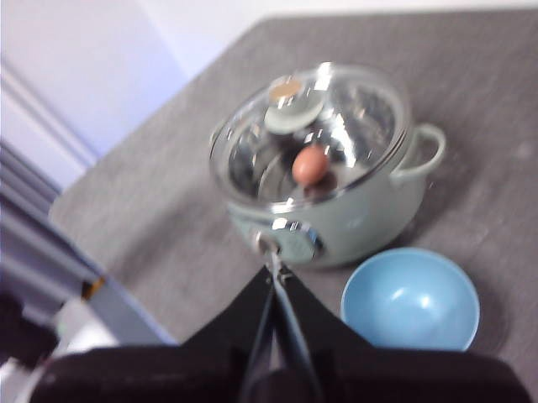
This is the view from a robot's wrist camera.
The left/right displacement of the brown egg relative to the tool tip is 45 millimetres right.
To face the lid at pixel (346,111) head-on, the hand should translate 94 millimetres right and 2 millimetres up.
